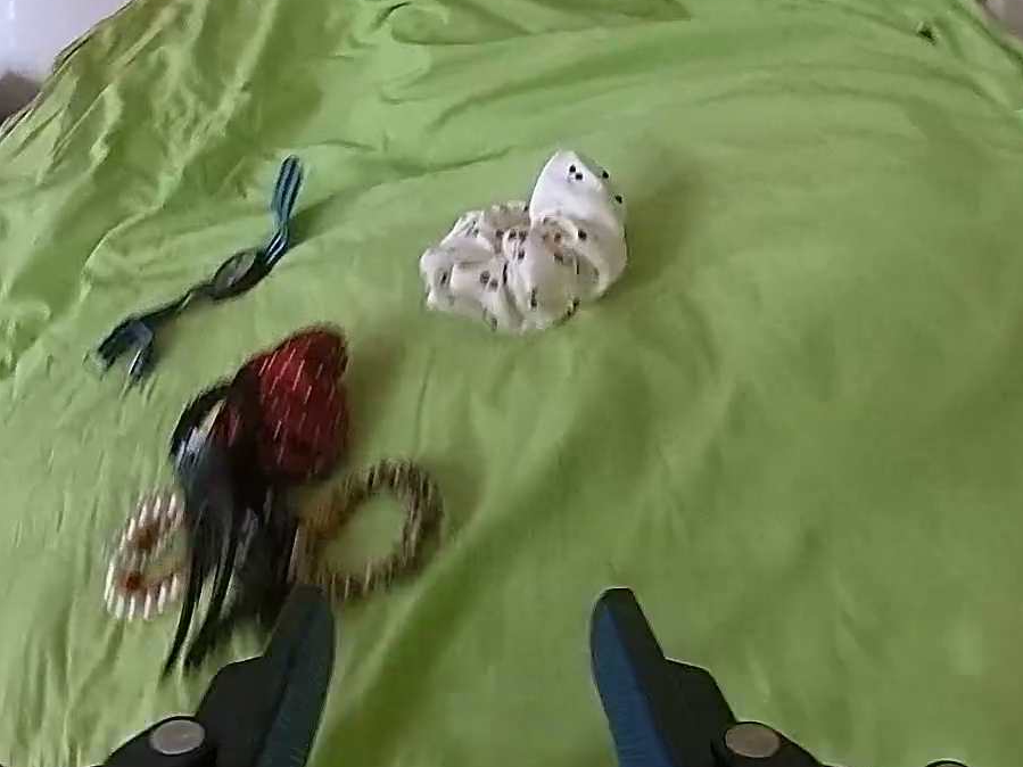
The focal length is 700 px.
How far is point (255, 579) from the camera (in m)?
0.253
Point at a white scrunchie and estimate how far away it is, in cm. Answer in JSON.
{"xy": [530, 270], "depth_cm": 25.4}
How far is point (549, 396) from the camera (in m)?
0.253
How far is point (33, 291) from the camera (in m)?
0.539
